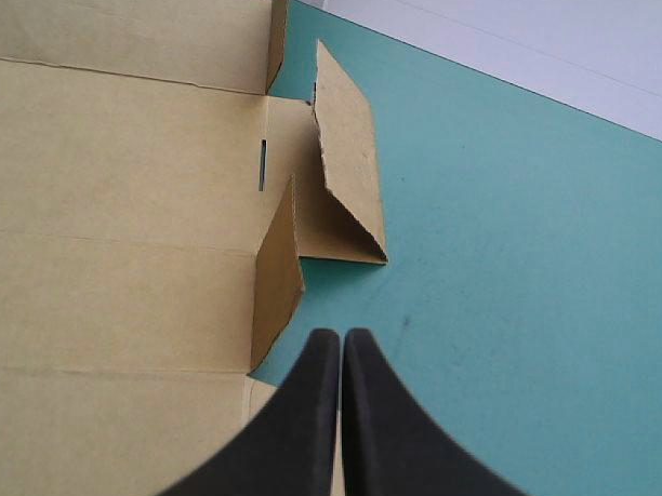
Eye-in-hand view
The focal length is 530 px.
<question>If I'm looking through this camera, how far away is the surface at (232, 101)? Give it in cm.</question>
<answer>49.6 cm</answer>
<question>the surface at (309, 263) or the surface at (515, 76) nearer to camera</question>
<answer>the surface at (309, 263)</answer>
<question>What's farther from the viewpoint: the surface at (556, 381) or the surface at (517, 16)?</question>
<answer>the surface at (517, 16)</answer>
<question>How far is the surface at (646, 64) from me, looking through this camera? Give it in cm.</question>
<answer>69.4 cm</answer>
<question>what depth is the surface at (583, 271) at
Give it in cm.</question>
<answer>46.6 cm</answer>
<question>How far is the surface at (517, 16) to the surface at (556, 381)? Give it in cm.</question>
<answer>50.6 cm</answer>
